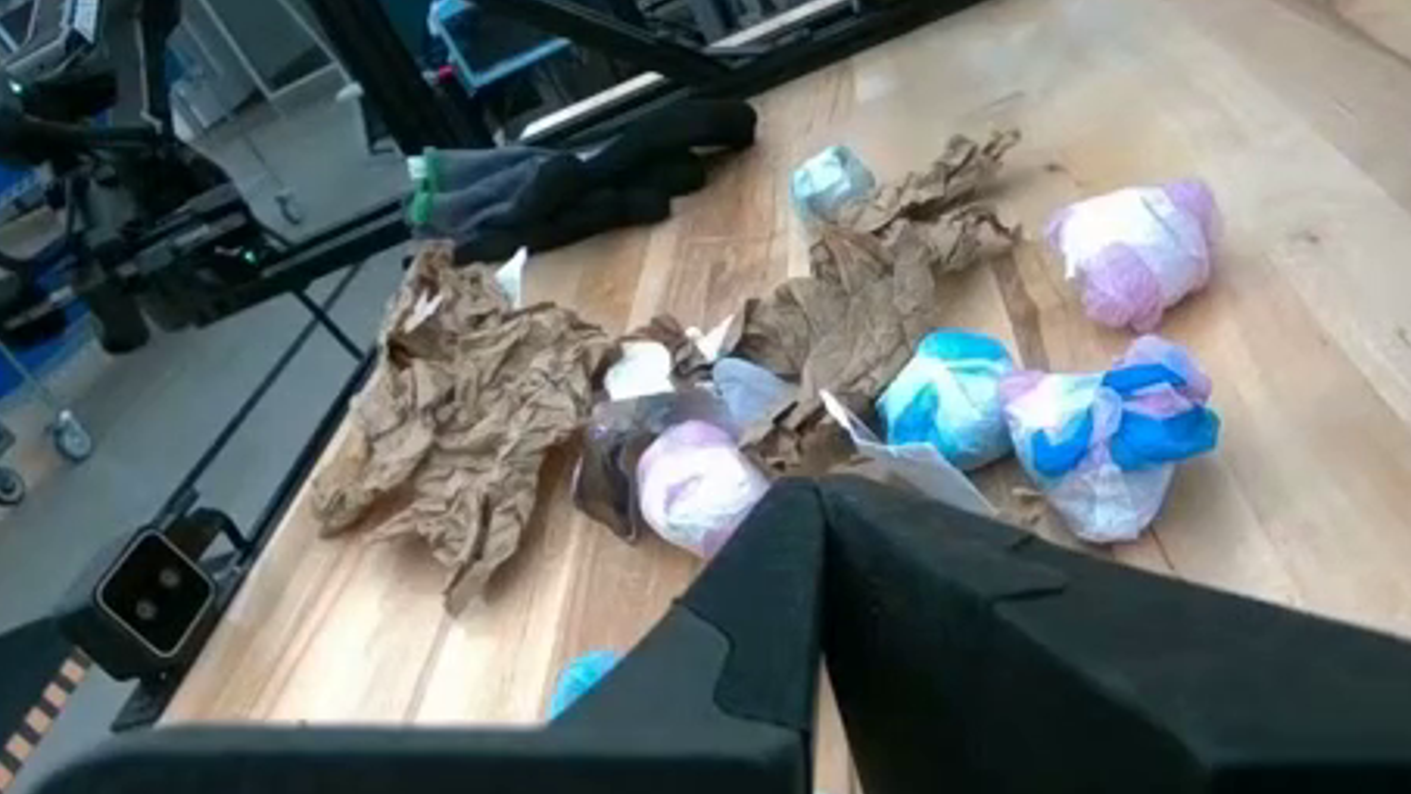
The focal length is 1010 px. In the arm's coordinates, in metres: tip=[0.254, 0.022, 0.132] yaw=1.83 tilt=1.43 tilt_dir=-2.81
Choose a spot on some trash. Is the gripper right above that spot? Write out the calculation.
Trash: pixel (705, 487)
Spot straight below the gripper: below the picture
Gap right in the picture ~ -0.070 m
Gap up in the picture ~ 0.176 m
Picture right, in the arm's axes = (cos(yaw), sin(yaw)) = (cos(1.83), sin(1.83)) = (-0.256, 0.967)
Picture up, in the arm's axes = (-sin(yaw), cos(yaw)) = (-0.967, -0.256)
Move = gap right * picture right + gap up * picture up = -0.070 * (-0.256, 0.967) + 0.176 * (-0.967, -0.256) = (-0.152, -0.113) m
Goal = tip + move = (0.254, 0.022) + (-0.152, -0.113) = (0.102, -0.091) m
Distance to move = sqrt((-0.152)**2 + (-0.113)**2) = 0.189 m
Lined up (within 0.02 m)? 0.189 >= 0.02, so no
